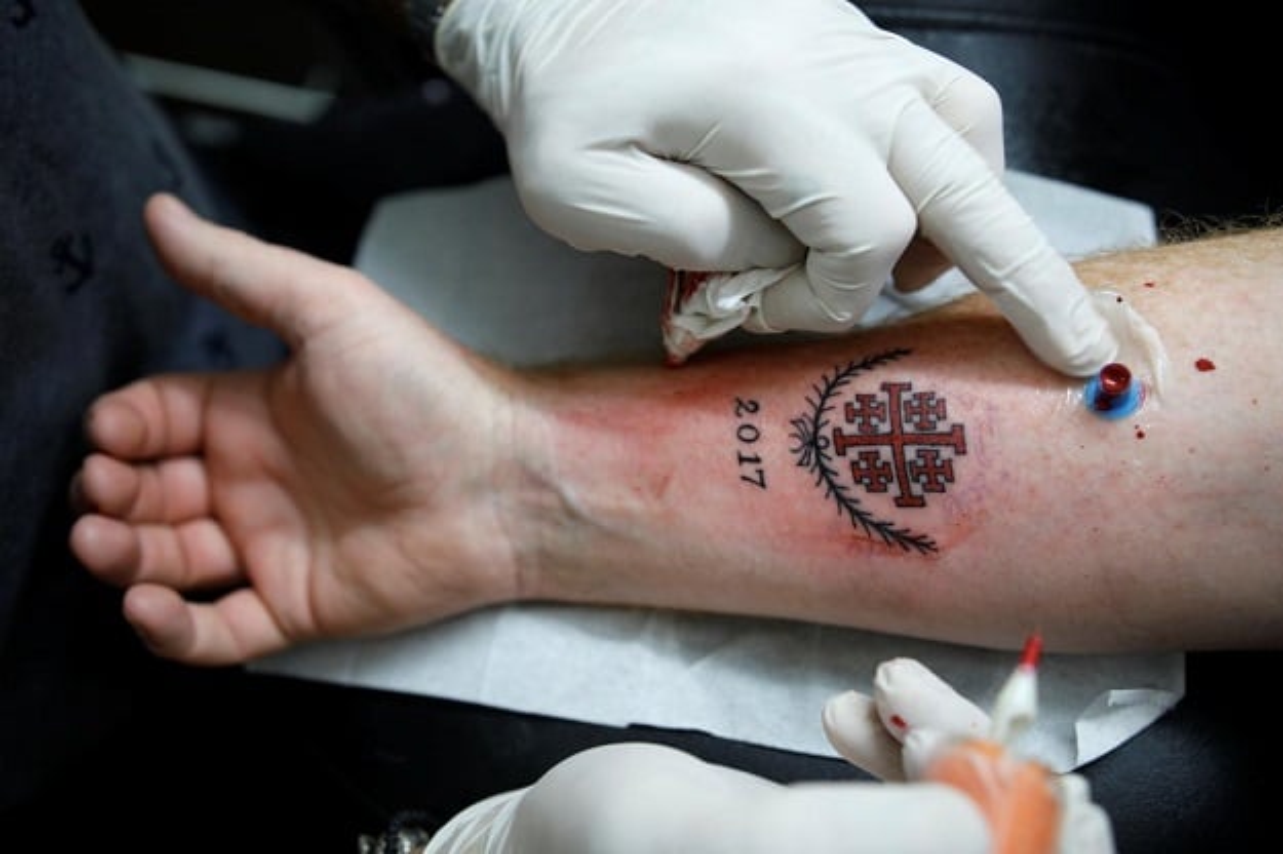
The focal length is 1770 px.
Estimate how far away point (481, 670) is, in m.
0.611
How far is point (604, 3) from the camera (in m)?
0.559
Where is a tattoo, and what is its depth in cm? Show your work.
Position in the image: (879, 446)
Edge pixels: (828, 374), (937, 551)
Apparent size = sqrt((937 - 828)^2 + (551 - 374)^2) = 208 px
Real size ≈ 6.5 cm
Depth = focal length * real size / apparent size = 1770 * 6.5 / 208 = 55.3 cm
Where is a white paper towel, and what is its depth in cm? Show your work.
Position in the image: (682, 649)
Edge pixels: (362, 263), (1125, 740)
Apparent size = sqrt((1125 - 362)^2 + (740 - 263)^2) = 900 px
Real size ≈ 31.2 cm
Depth = focal length * real size / apparent size = 1770 * 31.2 / 900 = 61.4 cm
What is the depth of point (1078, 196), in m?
0.628
